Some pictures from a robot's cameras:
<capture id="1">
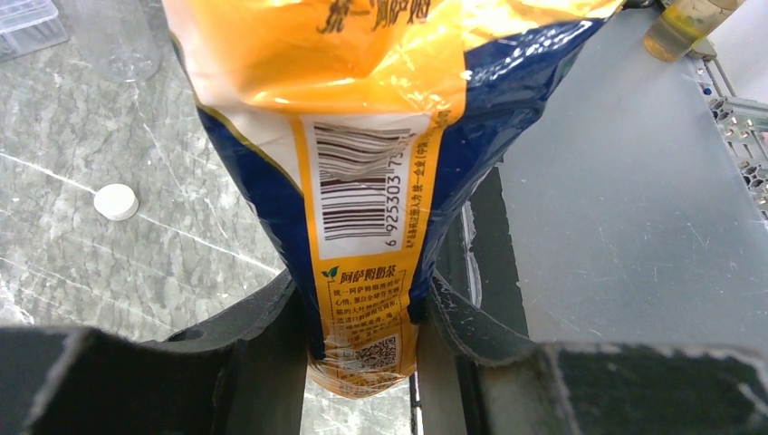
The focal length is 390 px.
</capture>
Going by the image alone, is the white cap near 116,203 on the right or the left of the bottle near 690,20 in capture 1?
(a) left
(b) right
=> (a)
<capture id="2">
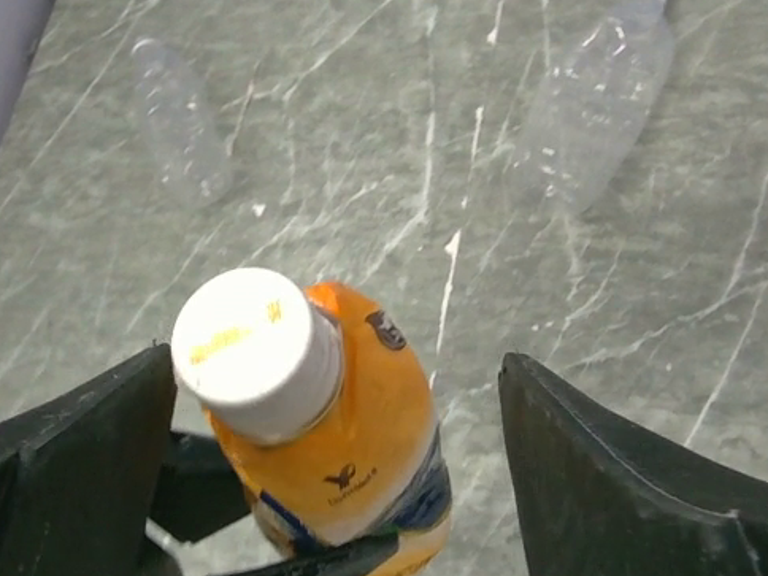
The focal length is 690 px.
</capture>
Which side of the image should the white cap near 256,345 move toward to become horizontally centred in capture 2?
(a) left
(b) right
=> (b)
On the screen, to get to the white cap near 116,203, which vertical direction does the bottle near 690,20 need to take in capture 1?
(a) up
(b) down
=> (b)
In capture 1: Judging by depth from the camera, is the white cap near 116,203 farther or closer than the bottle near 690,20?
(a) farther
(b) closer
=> (b)
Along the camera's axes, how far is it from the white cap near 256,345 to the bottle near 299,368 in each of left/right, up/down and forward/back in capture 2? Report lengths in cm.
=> 0.8 centimeters right / 0.4 centimeters down / 0.2 centimeters back.
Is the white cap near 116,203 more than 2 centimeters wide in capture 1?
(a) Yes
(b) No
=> (a)
